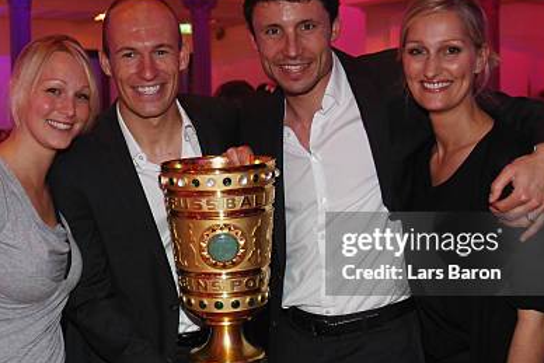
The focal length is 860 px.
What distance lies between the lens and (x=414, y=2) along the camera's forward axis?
2.21m

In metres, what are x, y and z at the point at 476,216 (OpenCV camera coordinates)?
(0.48, 0.08, 2.04)

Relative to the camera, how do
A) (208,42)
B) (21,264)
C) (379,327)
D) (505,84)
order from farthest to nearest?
(505,84) > (208,42) > (379,327) > (21,264)

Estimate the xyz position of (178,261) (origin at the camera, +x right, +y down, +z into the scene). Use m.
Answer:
(-0.22, 0.19, 2.04)

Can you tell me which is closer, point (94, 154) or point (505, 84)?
point (94, 154)

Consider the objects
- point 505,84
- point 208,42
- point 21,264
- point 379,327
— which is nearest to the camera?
point 21,264

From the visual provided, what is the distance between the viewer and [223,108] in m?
2.59

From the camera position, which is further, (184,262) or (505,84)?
(505,84)

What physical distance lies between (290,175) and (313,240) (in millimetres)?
198

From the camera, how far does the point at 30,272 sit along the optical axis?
6.64 feet

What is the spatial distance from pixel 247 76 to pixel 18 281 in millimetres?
16716

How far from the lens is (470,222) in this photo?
6.74 ft

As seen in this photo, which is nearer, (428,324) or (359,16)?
(428,324)

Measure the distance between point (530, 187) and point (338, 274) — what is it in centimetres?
72

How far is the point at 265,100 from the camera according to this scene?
8.52ft

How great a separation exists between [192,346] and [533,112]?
108 cm

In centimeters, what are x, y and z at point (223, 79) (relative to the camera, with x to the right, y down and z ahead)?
(-108, -228, 1913)

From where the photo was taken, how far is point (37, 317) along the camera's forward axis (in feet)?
6.95

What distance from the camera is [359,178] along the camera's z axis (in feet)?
7.97

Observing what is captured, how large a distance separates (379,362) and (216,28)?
1715 cm

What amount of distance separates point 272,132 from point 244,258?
0.58m

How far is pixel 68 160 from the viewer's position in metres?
2.24

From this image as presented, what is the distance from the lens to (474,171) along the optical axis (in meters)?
2.05
